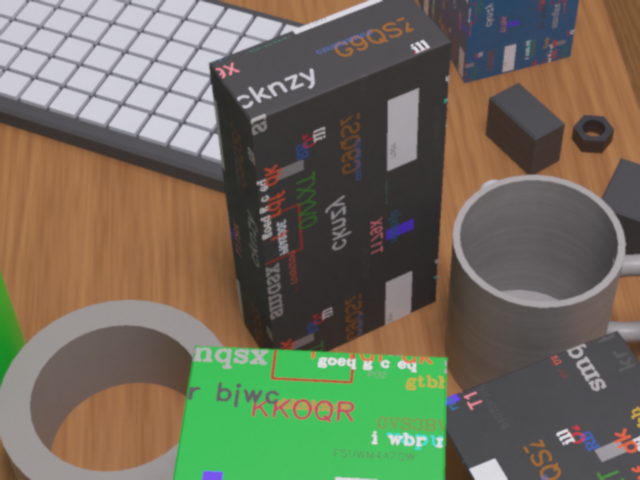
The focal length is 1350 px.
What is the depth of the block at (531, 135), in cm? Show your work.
Actual span ~ 5.1 cm
Edges: (490, 97), (558, 160)
Span in pixels = sqrt((558 - 490)**2 + (160 - 97)**2) = 93 px
Depth = focal length * actual span / span in pixels = 1350 * 5.1 / 93 = 74.0 cm
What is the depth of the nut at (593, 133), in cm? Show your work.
Actual span ~ 2.1 cm
Edges: (572, 132), (612, 135)
Span in pixels = sqrt((612 - 572)**2 + (135 - 132)**2) = 40 px
Depth = focal length * actual span / span in pixels = 1350 * 2.1 / 40 = 70.9 cm
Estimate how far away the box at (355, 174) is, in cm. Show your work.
Actual span ~ 9.7 cm
Edges: (225, 191), (443, 163)
Span in pixels = sqrt((443 - 225)**2 + (191 - 163)**2) = 220 px
Depth = focal length * actual span / span in pixels = 1350 * 9.7 / 220 = 59.5 cm
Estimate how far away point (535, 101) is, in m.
0.725
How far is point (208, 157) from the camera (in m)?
0.727
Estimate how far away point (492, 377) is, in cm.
62.0
